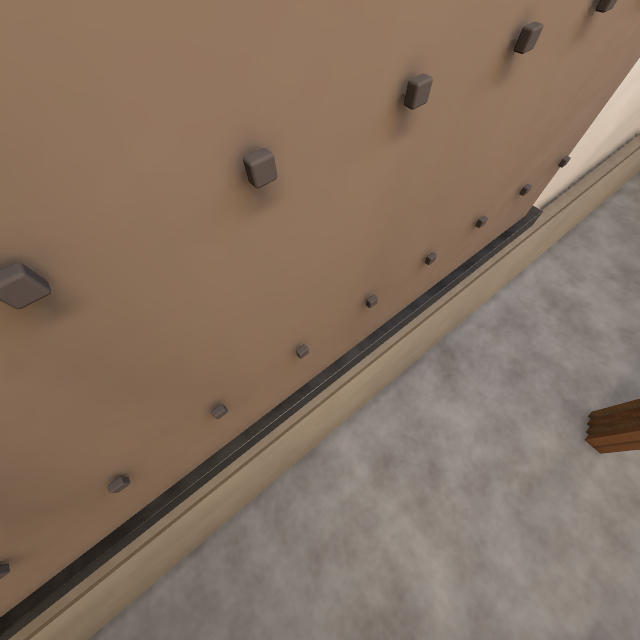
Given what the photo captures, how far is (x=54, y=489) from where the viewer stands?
0.907 ft

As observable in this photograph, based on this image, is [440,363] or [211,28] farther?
[440,363]

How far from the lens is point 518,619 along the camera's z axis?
4.680 feet

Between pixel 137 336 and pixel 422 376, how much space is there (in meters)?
2.045

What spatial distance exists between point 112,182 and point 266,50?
0.313 feet

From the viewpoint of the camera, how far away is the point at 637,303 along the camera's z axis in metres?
2.249

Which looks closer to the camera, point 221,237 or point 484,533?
point 221,237

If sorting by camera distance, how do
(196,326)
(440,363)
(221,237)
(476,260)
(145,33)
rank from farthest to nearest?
(440,363)
(476,260)
(196,326)
(221,237)
(145,33)

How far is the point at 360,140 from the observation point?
21.4 centimetres

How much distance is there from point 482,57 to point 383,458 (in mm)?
1903

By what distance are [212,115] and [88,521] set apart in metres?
0.489

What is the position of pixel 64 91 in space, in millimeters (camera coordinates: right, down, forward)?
(-94, -84, 107)

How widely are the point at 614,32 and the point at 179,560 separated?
2.303m

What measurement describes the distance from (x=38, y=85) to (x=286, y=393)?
1.547ft

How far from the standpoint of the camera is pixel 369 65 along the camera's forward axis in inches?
6.96

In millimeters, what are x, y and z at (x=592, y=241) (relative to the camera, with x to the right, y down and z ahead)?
(2397, -690, 2564)

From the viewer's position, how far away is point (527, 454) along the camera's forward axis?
177.4 cm

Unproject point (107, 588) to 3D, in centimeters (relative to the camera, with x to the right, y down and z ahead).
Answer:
(-69.8, 88.1, 95.7)

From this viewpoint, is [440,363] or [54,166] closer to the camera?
[54,166]

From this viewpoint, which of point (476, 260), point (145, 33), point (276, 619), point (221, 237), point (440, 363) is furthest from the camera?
point (440, 363)

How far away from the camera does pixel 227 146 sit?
157mm

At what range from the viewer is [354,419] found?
191.0 cm

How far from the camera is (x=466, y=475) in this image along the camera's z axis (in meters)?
1.732
